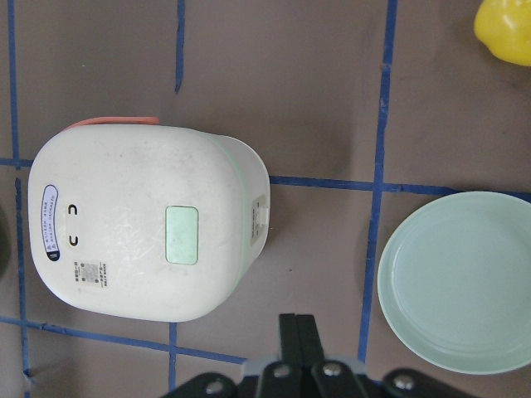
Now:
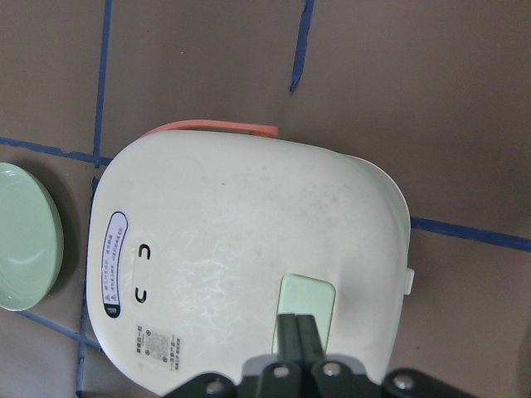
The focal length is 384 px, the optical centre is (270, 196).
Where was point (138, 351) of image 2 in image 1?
[77, 280]
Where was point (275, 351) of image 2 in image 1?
[167, 256]
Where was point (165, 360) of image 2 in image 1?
[97, 281]
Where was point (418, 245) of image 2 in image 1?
[280, 195]
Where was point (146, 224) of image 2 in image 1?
[71, 190]
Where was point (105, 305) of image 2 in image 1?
[48, 253]
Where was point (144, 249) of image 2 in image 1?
[72, 208]
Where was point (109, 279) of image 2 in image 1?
[49, 234]
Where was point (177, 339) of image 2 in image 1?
[103, 264]
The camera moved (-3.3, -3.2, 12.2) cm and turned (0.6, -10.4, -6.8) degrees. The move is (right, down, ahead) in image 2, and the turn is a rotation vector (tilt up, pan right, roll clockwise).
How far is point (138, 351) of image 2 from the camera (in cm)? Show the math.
Match in image 1: (77, 280)
Lens distortion: small
With the camera's turn undone = (77, 280) rotated by (-0.6, 10.4, 6.8) degrees = (149, 260)
Disparity in y = 260 − 351 = -91 px
Pixels from centre = 260 − 196 = 64 px
Depth = (focal length × move down − pixels from centre × move ahead) ÷ disparity = (384 × (-3.2) − 64 × 12.2) ÷ (-91) = (-1228.8 − 780.8) ÷ (-91) = -2009.6 ÷ (-91) = 22.1 cm
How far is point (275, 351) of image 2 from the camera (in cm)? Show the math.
Match in image 1: (167, 256)
Lens distortion: small
With the camera's turn undone = (167, 256) rotated by (-0.6, 10.4, 6.8) degrees = (232, 250)
Disparity in y = 250 − 351 = -101 px
Pixels from centre = 250 − 196 = 54 px
Depth = (focal length × move down − pixels from centre × move ahead) ÷ disparity = (384 × (-3.2) − 54 × 12.2) ÷ (-101) = (-1228.8 − 658.8) ÷ (-101) = -1887.6 ÷ (-101) = 18.7 cm
